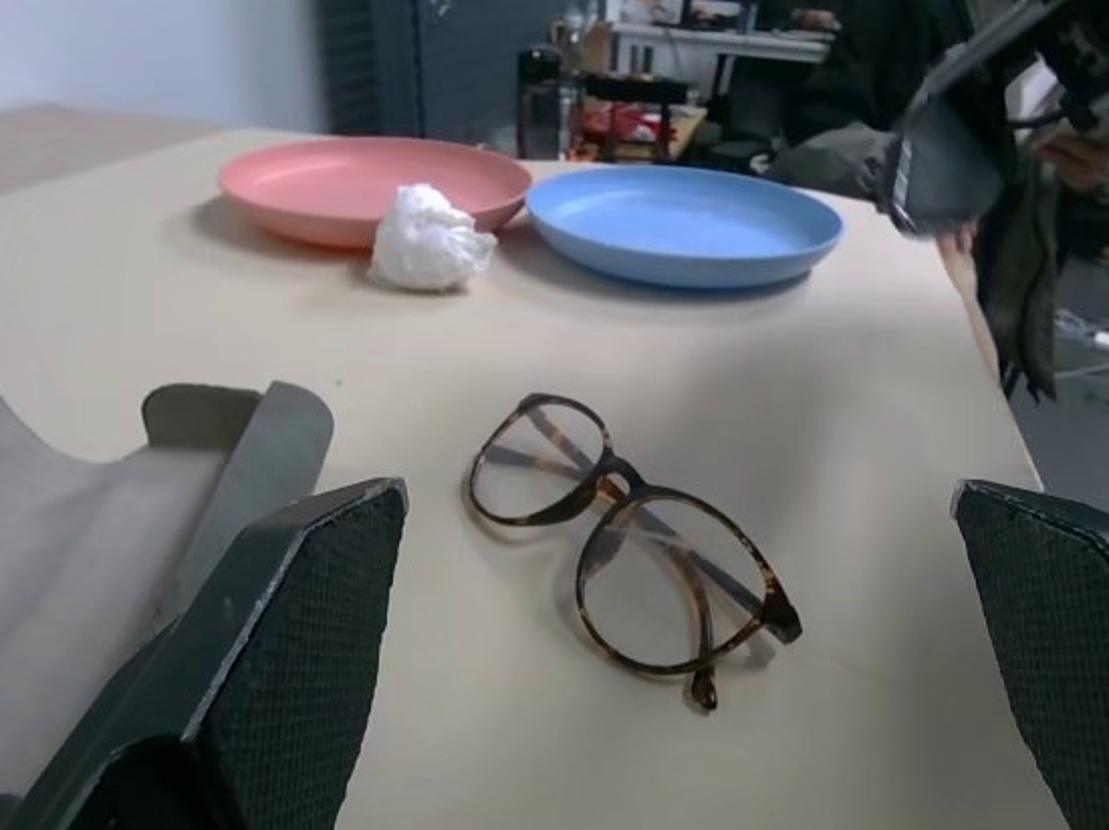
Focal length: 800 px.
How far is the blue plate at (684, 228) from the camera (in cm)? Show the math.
Real size ≈ 19.0 cm
Opposite edges: (534, 219), (840, 238)
Size in the image = √((840 - 534)² + (238 - 219)²) = 307 px
Distance from the camera = focal length × real size / size in the image = 800 × 19.0 / 307 = 49.5 cm
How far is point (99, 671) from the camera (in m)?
0.190
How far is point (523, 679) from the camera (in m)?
0.201
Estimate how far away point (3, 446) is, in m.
0.244
